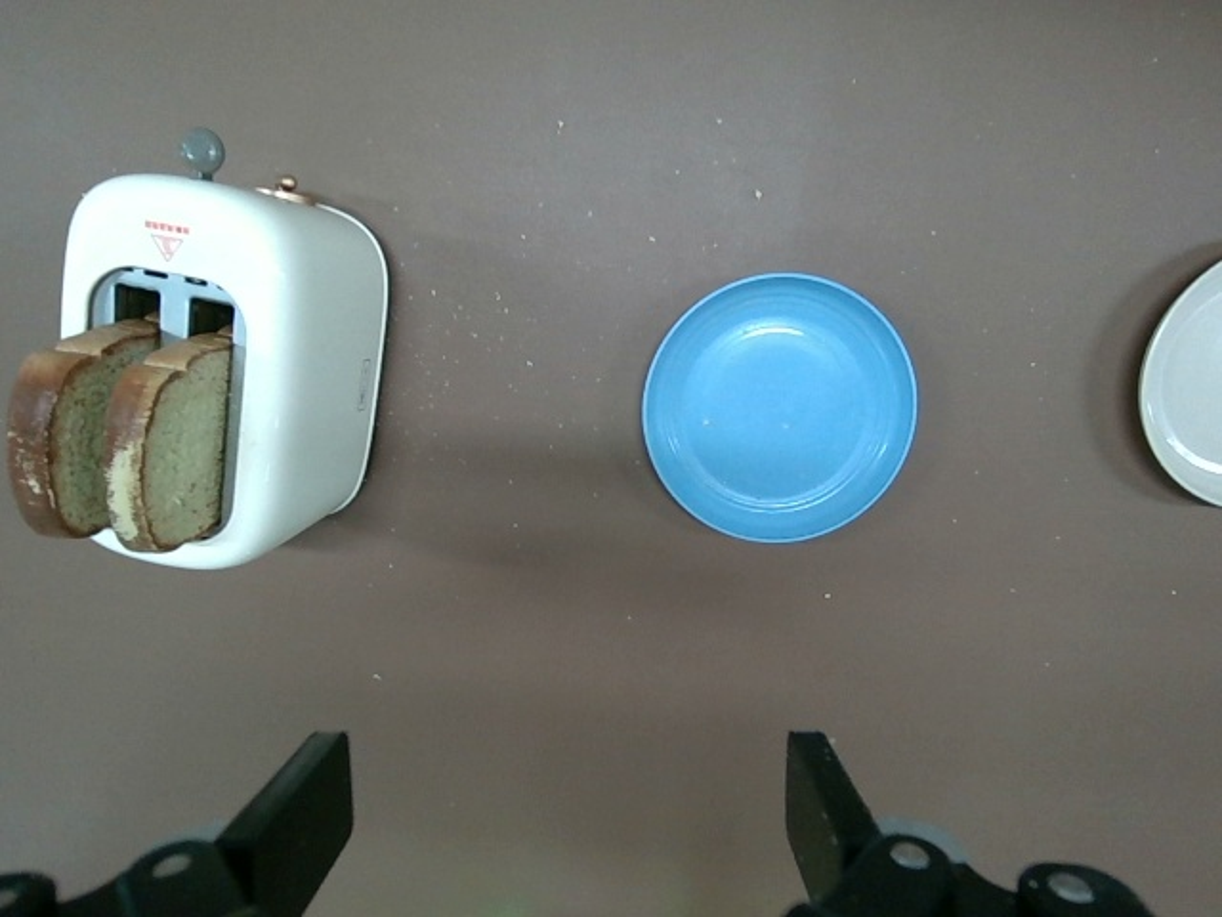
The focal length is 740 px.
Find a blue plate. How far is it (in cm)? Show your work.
Location: (778, 415)
Opposite edges: (644, 407), (915, 407)
Size in the image = 915 − 644 = 271 px
Real size ≈ 19.7 cm
Depth = focal length × real size / size in the image = 740 × 19.7 / 271 = 53.8 cm
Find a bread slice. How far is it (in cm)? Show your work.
Location: (62, 392)
Opposite edges: (39, 532), (96, 328)
Size in the image = √((96 − 39)² + (532 − 328)²) = 212 px
Real size ≈ 10.6 cm
Depth = focal length × real size / size in the image = 740 × 10.6 / 212 = 37.0 cm
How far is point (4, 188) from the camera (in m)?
0.544
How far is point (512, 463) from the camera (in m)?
0.579
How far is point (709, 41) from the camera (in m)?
0.509
